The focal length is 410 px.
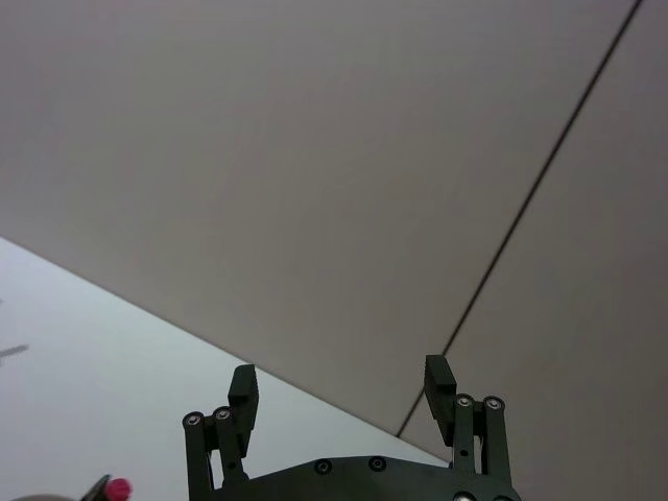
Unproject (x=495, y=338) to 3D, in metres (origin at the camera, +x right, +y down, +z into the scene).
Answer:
(0.176, 0.094, 0.441)

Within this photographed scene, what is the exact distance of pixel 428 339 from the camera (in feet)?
1.535

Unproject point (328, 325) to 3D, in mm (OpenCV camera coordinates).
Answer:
(-5, 91, 505)

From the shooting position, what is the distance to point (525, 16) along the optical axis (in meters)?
0.332

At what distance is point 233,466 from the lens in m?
0.121

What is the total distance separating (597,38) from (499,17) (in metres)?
0.077

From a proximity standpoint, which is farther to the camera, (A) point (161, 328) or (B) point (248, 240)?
(A) point (161, 328)

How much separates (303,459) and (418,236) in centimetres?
29.0

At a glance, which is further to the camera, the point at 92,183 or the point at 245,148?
the point at 92,183

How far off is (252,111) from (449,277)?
272mm

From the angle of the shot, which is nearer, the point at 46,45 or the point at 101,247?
the point at 46,45

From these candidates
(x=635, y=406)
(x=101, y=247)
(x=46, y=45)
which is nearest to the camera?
(x=635, y=406)

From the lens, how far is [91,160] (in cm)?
52.7

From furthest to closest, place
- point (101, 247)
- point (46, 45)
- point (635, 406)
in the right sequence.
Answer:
point (101, 247)
point (46, 45)
point (635, 406)

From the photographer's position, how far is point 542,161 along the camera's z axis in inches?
14.38

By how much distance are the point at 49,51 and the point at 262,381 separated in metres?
0.485

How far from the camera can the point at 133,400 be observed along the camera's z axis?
471mm

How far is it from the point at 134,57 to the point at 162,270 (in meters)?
0.264

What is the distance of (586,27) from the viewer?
0.323 metres

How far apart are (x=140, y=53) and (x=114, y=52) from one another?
0.036 meters

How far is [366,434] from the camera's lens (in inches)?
20.63

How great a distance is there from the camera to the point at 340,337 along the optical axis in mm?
505

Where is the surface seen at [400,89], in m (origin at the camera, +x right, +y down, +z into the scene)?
(0.063, -0.151, 0.381)
